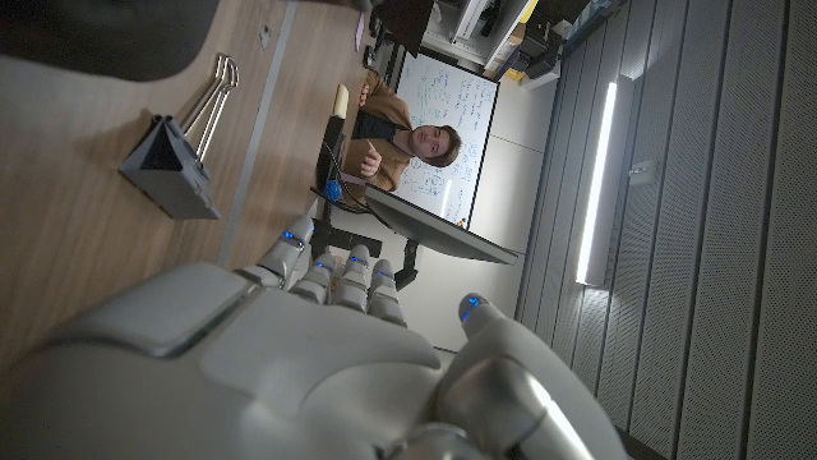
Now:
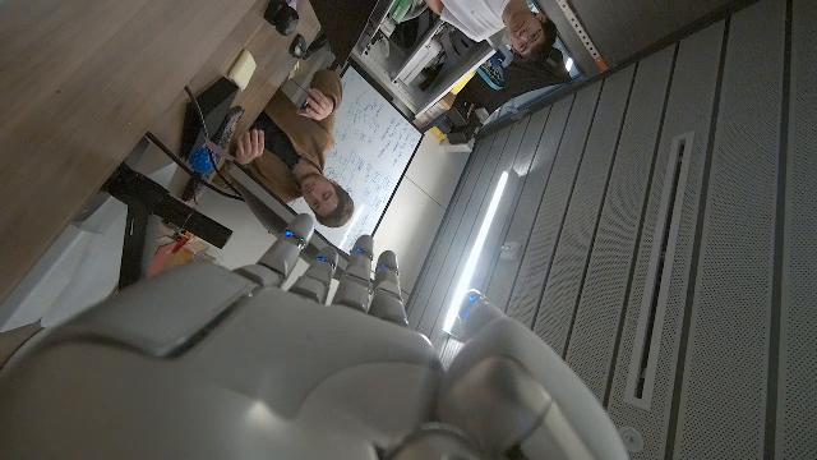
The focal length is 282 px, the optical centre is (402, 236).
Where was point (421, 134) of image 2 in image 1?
[496, 84]
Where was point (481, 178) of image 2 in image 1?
[580, 102]
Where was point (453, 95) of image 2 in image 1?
[523, 23]
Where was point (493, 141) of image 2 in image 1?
[584, 52]
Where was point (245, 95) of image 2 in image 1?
[346, 122]
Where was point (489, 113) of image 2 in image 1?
[572, 22]
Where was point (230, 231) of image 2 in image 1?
[380, 242]
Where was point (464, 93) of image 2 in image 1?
[535, 16]
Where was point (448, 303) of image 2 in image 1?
[574, 252]
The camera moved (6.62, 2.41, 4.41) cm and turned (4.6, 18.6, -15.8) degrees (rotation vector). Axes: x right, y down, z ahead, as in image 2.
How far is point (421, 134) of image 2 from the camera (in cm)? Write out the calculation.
Match in image 1: (496, 84)
Lens distortion: small, but non-square pixels can throw off triangulation
Estimated depth ≈ 227.4 cm
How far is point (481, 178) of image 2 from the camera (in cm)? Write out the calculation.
Match in image 1: (580, 102)
Lens distortion: small, but non-square pixels can throw off triangulation
Estimated depth ≈ 251.1 cm
